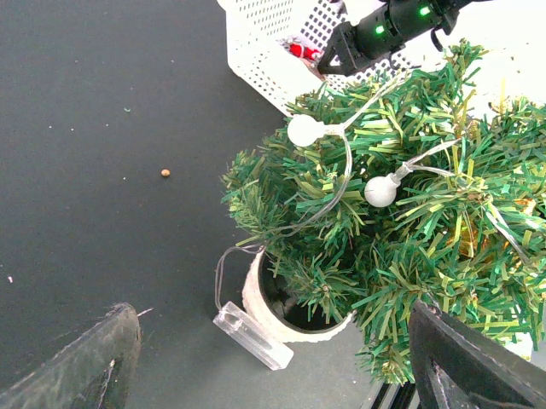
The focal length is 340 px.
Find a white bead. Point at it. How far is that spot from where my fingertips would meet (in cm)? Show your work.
Where the fingertips would meet: at (276, 321), depth: about 9.6 cm
White bead: at (380, 192), depth: about 15.9 cm
Forward = object depth - fingertip depth = 15.9 - 9.6 = 6.3 cm
Right of the fingertips: about 5.0 cm
Down from the fingertips: about -4.0 cm
Distance = sqrt(forward^2 + right^2 + down^2) = sqrt(6.3^2 + 5.0^2 + (-4.0)^2) = 9.0 cm
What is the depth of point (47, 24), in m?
0.424
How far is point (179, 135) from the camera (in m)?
0.415
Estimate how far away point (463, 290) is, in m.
0.129
